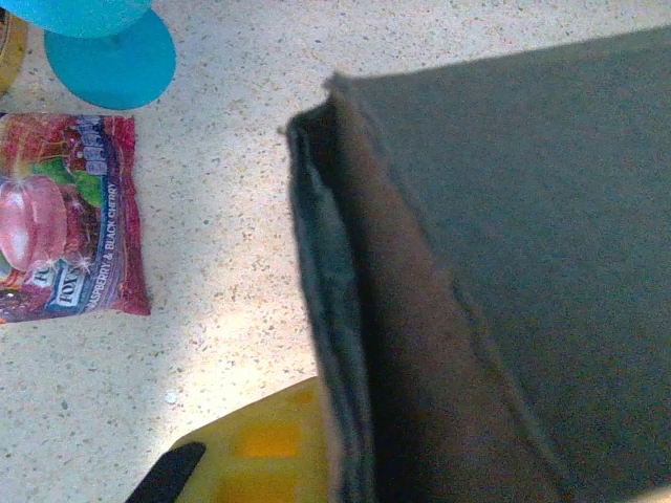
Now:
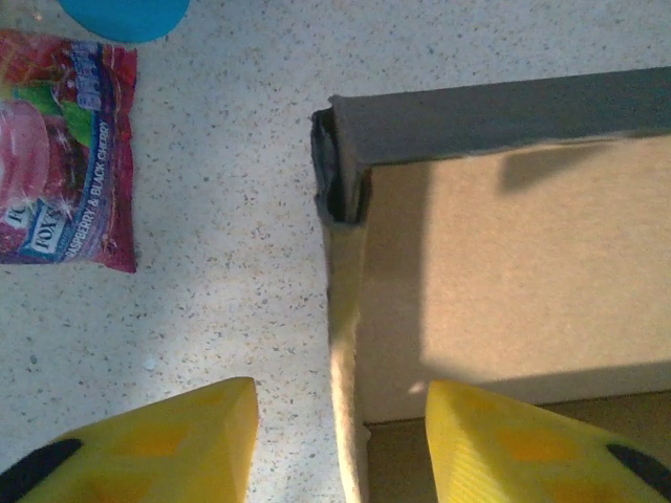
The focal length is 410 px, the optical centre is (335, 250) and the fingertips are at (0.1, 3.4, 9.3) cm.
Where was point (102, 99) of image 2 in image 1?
[107, 163]
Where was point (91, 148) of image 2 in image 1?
[102, 208]
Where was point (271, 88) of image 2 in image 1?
[256, 133]
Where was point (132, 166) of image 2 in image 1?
[139, 218]
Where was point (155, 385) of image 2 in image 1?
[178, 416]
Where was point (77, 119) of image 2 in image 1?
[87, 185]
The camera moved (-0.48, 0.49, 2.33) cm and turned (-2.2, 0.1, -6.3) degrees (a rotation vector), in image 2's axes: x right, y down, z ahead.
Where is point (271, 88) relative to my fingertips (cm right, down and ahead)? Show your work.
In image 1: (256, 133)
Lens distortion: small
With the camera's turn undone = (256, 133) rotated by (2.2, -0.1, 6.3) degrees = (269, 108)
Shift in y = 108 − 88 = 20 px
Pixels from centre = 108 − 250 = -142 px
Depth = (focal length × move down − pixels from centre × move ahead) ÷ shift = (410 × 0.49 − (-142) × 2.33) ÷ 20 = (200.9 − (-330.86)) ÷ 20 = 531.76 ÷ 20 = 26.6 cm
Right of the camera = (x − centre x) × depth ÷ focal length = (271 − 335) × 26.6 ÷ 410 = -4.2 cm
Down from the camera = (y − centre y) × depth ÷ focal length = (88 − 250) × 26.6 ÷ 410 = -10.5 cm
Offset = (right, down, depth) − fingertips = (-4.2, -10.5, 26.6) − (0.1, 3.4, 9.3) = (-4.3, -13.9, 17.3) cm
Would closing now pinch that exact spot? no
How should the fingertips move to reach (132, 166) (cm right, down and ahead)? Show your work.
In image 1: (139, 218)
Lens distortion: small
With the camera's turn undone = (139, 218) rotated by (2.2, -0.1, 6.3) degrees = (143, 181)
Shift in y = 181 − 166 = 15 px
Pixels from centre = 181 − 250 = -69 px
Depth = (focal length × move down − pixels from centre × move ahead) ÷ shift = (410 × 0.49 − (-69) × 2.33) ÷ 15 = (200.9 − (-160.77)) ÷ 15 = 361.67 ÷ 15 = 24.1 cm
Right of the camera ≈ -12.1 cm
Down from the camera ≈ -5.0 cm
Offset = (right, down, depth) − fingertips = (-12.1, -5.0, 24.1) − (0.1, 3.4, 9.3) = (-12.2, -8.4, 14.8) cm
Would closing now pinch that exact spot? no
